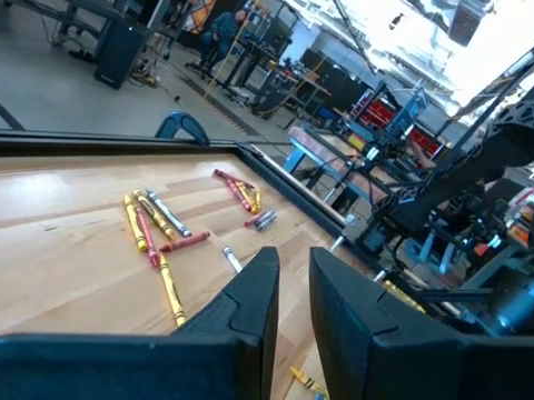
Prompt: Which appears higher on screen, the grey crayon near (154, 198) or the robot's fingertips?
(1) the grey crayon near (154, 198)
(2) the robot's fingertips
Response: (1)

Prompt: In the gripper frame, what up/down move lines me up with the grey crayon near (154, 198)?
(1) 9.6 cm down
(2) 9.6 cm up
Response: (1)

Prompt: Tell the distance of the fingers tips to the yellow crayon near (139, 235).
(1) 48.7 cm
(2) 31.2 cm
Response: (2)

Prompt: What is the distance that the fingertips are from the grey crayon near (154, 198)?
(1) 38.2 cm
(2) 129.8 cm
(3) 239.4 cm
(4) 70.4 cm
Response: (1)

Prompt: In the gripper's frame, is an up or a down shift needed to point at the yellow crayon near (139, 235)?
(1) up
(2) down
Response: (2)

